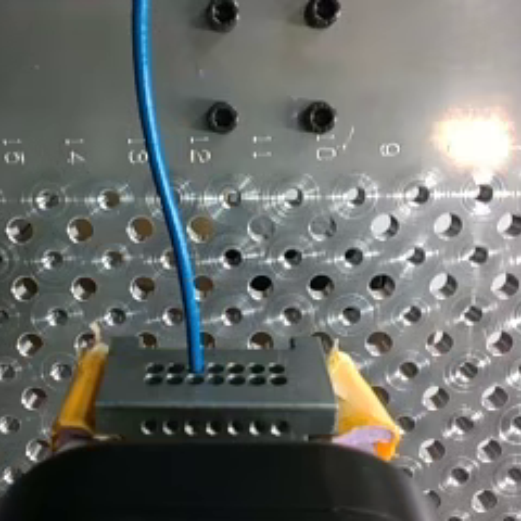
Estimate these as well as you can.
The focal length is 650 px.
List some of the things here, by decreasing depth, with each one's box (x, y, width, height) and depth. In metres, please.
black bolt: [206, 102, 33, 33]; 0.205 m
black bolt: [300, 102, 36, 33]; 0.204 m

